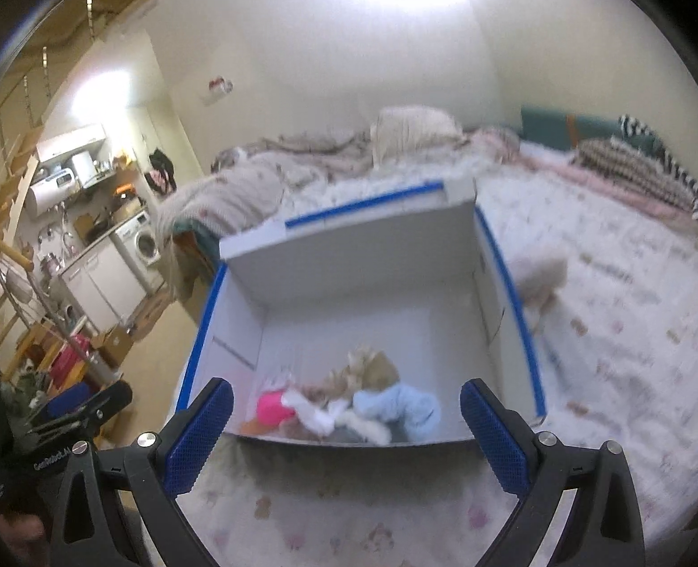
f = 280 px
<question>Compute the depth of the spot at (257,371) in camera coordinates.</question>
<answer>37.7 centimetres.</answer>
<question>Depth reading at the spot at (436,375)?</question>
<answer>29.2 centimetres.</answer>
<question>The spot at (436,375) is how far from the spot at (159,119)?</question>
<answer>417.4 centimetres.</answer>
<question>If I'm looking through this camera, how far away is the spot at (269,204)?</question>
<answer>93.4 centimetres.</answer>
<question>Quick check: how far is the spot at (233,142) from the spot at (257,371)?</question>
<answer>174.7 centimetres.</answer>
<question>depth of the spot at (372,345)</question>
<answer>34.4 centimetres.</answer>
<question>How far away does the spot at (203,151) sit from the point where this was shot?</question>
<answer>158.9 centimetres.</answer>
